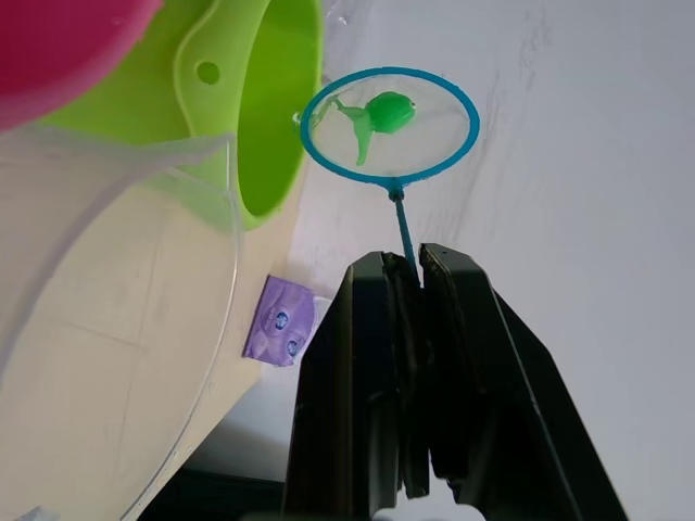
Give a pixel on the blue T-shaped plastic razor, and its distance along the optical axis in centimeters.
No blue T-shaped plastic razor in this image
Let me know whether point (327,334) is farther from the camera than 2.9 centimetres.
Yes
Depth estimate for point (288,229), please. Report lengths in centimeters. Leave out the unit.
61.0
does the camera sit more than 40 centimetres from the green fish
No
